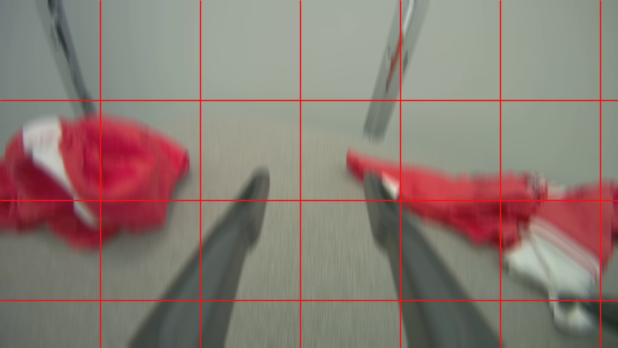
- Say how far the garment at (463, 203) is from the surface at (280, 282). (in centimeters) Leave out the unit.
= 21.0
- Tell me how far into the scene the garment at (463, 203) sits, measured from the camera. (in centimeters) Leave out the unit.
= 25.6
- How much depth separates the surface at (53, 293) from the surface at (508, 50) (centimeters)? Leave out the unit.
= 46.2
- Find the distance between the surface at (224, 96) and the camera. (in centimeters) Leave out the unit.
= 78.9
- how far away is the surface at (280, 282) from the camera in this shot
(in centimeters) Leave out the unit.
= 19.9
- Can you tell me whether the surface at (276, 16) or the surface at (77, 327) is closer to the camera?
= surface at (77, 327)
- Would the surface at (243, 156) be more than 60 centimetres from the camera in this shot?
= No.
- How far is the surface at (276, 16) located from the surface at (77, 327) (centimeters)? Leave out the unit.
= 73.4
